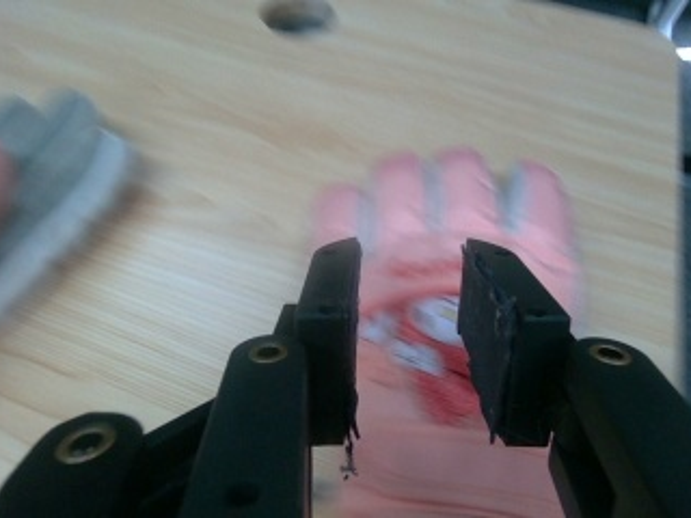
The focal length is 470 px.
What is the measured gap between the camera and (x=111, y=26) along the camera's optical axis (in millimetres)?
310

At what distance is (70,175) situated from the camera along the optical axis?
0.666 ft

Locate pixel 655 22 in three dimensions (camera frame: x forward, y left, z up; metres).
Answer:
(1.269, -0.868, 0.663)

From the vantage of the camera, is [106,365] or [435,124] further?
[435,124]

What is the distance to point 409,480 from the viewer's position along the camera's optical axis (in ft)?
0.54

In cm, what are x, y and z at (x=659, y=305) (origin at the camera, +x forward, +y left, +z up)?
(20.7, -14.3, -2.1)

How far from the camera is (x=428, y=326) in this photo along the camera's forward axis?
0.561ft

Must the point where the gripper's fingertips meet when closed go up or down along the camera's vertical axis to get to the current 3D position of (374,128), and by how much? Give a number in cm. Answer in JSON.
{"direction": "up", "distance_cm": 8.0}

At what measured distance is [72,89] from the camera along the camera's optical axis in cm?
27.7

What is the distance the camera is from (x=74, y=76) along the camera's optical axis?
11.15 inches

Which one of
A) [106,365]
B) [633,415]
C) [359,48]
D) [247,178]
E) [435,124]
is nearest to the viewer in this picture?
[633,415]

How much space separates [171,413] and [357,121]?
17.6 cm

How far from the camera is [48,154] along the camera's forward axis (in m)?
0.22

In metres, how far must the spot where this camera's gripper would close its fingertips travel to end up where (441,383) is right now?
0.07

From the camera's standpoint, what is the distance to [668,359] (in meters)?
0.19

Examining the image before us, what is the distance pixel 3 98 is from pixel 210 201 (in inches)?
5.81

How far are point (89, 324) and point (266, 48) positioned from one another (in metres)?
0.20

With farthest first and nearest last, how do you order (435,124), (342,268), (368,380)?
1. (435,124)
2. (368,380)
3. (342,268)

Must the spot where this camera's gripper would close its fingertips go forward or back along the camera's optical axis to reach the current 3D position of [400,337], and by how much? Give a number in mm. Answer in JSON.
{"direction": "forward", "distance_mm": 58}

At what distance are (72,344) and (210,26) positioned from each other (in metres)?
0.22

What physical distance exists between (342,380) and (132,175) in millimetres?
209

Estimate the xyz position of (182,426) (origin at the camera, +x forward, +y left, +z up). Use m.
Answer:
(0.066, 0.022, -0.023)

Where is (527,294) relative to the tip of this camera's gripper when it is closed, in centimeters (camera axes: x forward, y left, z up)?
(-3.3, -1.8, 0.0)

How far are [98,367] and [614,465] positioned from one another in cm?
19.1

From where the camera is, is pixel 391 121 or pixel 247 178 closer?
pixel 247 178

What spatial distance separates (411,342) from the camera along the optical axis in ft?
0.56
